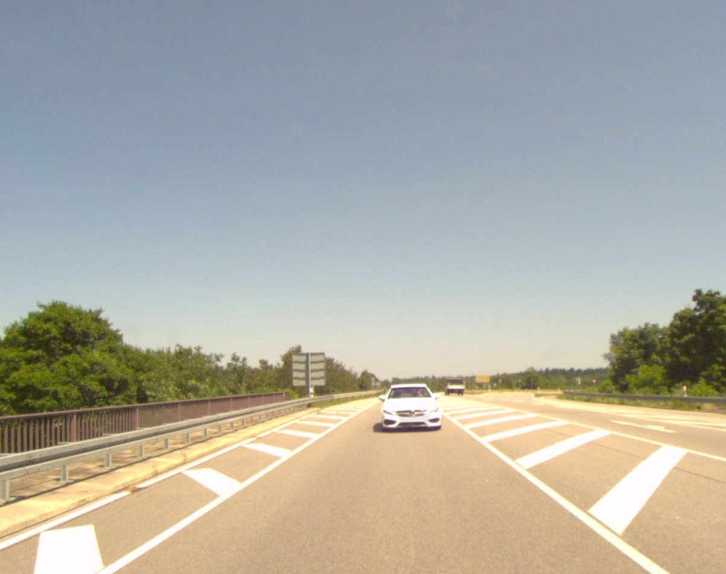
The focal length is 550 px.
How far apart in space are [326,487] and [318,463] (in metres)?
2.48

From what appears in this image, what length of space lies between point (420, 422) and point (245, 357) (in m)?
28.7

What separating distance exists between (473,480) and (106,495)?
5666 mm

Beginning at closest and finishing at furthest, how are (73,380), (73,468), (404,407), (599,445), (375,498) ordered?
(375,498) → (73,468) → (599,445) → (404,407) → (73,380)

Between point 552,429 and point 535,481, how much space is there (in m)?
8.53

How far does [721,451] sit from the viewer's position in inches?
435

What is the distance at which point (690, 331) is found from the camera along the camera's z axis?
4051 centimetres

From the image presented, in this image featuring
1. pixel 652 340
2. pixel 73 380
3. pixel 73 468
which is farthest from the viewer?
pixel 652 340

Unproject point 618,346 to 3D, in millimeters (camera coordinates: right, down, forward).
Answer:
(34145, 7838, 70478)

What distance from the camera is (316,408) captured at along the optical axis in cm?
3394

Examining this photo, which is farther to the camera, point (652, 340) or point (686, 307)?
point (652, 340)

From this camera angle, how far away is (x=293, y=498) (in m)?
7.67

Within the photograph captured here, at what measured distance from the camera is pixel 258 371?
47.5 metres

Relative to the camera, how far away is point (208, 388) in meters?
38.3

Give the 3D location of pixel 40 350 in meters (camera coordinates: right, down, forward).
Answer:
(-20.49, 4.28, 36.69)

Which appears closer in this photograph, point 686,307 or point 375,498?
point 375,498

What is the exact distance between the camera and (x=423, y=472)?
30.4 ft

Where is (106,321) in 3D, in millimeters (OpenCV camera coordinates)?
(-18793, 2842, 42501)

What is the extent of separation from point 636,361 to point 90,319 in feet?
159

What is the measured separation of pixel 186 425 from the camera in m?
13.7

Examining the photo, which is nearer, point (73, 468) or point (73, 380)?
point (73, 468)

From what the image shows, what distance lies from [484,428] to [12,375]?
35490 mm

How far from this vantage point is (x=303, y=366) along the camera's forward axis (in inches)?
1685
